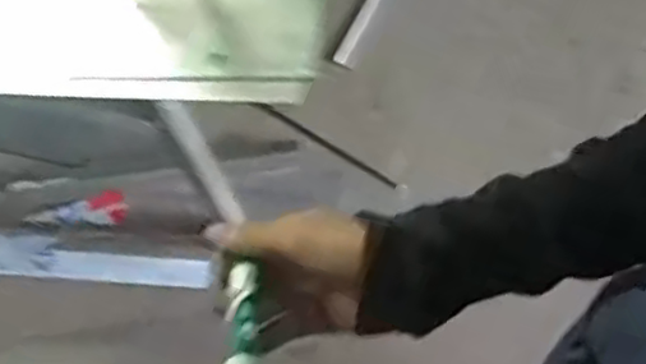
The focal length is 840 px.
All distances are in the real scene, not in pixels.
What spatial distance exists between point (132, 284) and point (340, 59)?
23.26 inches

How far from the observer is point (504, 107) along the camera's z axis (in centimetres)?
163.4

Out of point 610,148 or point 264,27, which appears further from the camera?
point 264,27

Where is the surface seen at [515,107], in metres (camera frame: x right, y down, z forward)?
(0.373, -0.144, 1.629)

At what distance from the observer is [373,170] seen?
1613mm

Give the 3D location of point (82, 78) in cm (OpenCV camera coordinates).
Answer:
(-22.0, -9.5, 79.0)

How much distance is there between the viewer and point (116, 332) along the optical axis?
157.8cm

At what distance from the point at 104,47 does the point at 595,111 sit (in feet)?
3.620

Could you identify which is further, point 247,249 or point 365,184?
point 365,184

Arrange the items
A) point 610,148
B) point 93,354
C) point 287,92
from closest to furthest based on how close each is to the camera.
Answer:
point 610,148
point 287,92
point 93,354

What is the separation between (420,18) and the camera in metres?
1.671

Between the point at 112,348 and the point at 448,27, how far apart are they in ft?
2.899

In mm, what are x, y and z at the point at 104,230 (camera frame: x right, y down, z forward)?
(-401, 89, 1568)

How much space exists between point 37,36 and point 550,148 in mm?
1066

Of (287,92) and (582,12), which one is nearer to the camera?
(287,92)

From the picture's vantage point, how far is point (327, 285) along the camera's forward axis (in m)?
0.510

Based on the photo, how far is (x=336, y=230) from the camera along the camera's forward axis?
49.0 cm

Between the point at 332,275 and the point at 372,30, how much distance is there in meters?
1.226

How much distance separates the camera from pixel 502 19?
1.666 metres

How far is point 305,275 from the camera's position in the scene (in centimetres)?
50.7

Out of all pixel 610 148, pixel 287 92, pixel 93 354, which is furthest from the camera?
pixel 93 354

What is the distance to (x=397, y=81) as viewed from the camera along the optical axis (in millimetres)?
1660

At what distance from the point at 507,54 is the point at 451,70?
115mm
